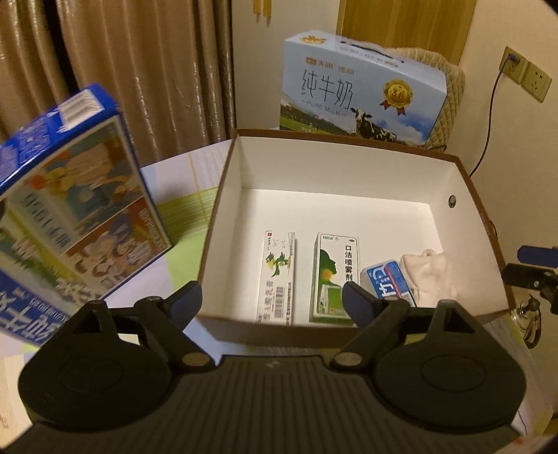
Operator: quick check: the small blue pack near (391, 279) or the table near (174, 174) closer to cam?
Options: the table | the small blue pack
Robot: the small blue pack
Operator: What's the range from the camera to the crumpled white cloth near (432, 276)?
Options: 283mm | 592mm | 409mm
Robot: 283mm
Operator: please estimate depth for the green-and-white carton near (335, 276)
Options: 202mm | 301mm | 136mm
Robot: 301mm
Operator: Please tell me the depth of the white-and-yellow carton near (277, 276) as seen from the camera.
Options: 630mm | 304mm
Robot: 304mm
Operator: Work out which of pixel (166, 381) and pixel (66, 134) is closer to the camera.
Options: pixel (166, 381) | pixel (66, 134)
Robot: pixel (166, 381)
